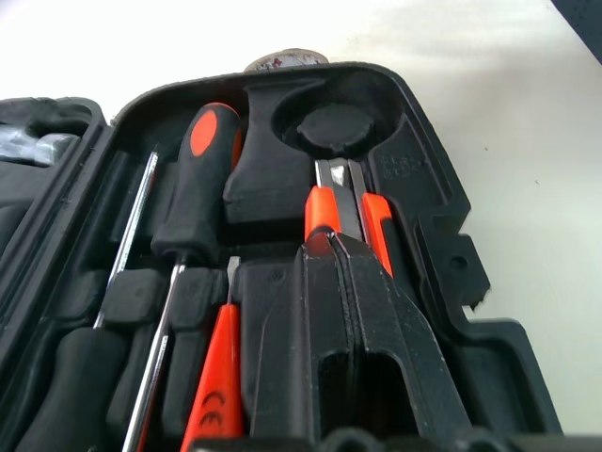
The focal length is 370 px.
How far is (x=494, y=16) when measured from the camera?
0.26m

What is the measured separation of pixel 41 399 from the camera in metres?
0.11

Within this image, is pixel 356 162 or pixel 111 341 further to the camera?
pixel 356 162

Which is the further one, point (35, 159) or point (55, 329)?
point (35, 159)

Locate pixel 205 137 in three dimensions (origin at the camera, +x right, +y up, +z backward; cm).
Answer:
(-4.3, 4.0, -16.7)

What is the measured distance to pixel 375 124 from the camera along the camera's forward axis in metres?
0.17

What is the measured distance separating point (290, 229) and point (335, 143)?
49 millimetres

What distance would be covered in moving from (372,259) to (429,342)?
2.5cm

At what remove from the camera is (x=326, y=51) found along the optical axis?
262 mm

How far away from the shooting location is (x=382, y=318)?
2.43 inches

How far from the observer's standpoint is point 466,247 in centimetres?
11.1

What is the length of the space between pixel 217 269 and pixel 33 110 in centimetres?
16.7

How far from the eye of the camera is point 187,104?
0.20 m

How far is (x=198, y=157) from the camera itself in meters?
0.16

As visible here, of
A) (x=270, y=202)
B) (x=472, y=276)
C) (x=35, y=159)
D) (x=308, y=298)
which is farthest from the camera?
(x=35, y=159)

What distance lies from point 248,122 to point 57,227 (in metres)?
0.09

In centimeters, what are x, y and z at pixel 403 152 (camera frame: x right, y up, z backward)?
(4.0, 3.0, -14.7)

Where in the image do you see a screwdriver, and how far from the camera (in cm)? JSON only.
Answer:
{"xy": [193, 180], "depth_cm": 15.1}

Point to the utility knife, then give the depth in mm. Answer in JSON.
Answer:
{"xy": [339, 193], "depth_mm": 135}
